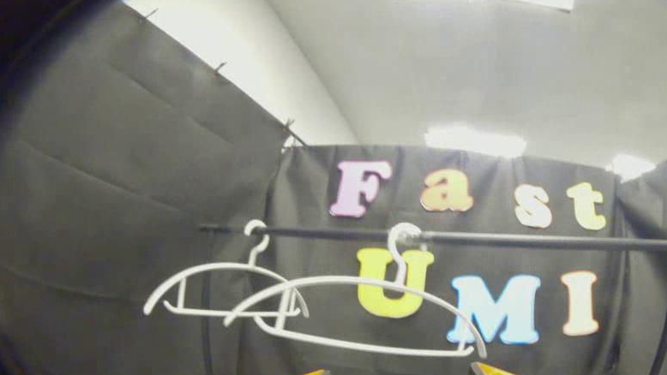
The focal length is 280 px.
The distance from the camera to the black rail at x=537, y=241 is 29 centimetres.
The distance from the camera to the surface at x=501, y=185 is 109 centimetres.
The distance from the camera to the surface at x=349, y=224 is 126 centimetres.
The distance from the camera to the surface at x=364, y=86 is 258 centimetres.
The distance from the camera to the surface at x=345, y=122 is 301 centimetres.
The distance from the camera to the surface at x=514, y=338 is 69 centimetres.
